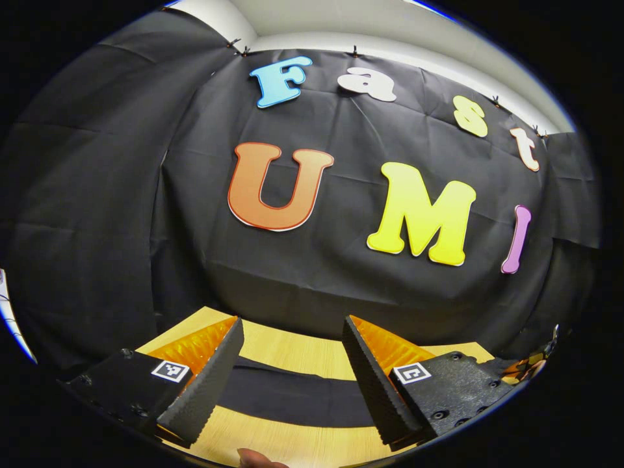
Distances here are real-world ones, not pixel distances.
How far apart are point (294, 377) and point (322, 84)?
1049mm

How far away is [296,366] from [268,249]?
1.223ft

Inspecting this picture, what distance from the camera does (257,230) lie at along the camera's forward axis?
60.0 cm

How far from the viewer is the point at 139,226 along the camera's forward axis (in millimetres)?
549

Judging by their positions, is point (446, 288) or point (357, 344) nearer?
point (357, 344)

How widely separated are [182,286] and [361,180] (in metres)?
0.751

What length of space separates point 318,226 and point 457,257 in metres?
0.454

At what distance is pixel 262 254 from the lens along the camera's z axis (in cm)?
58.8

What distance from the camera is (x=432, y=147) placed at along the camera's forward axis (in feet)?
1.804

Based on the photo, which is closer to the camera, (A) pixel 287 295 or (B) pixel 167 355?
(B) pixel 167 355

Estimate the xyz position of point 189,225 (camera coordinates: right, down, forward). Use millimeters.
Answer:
(-407, -35, 607)

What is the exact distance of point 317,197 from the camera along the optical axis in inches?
23.21

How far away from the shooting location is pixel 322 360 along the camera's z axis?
44.0 centimetres

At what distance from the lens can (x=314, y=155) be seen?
1.967ft

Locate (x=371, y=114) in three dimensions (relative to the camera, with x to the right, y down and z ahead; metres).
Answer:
(0.210, -0.463, 0.579)

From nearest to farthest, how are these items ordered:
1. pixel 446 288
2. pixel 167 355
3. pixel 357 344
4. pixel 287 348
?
pixel 167 355 < pixel 357 344 < pixel 287 348 < pixel 446 288

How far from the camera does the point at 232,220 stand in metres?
0.607

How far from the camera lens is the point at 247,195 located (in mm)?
608

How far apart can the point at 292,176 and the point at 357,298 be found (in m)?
0.446

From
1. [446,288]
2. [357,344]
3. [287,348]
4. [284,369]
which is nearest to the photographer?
[357,344]

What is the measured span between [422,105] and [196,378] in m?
0.928

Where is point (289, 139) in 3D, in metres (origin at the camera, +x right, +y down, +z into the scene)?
(-0.069, -0.354, 0.617)

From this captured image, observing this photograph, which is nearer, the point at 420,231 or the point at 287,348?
the point at 287,348
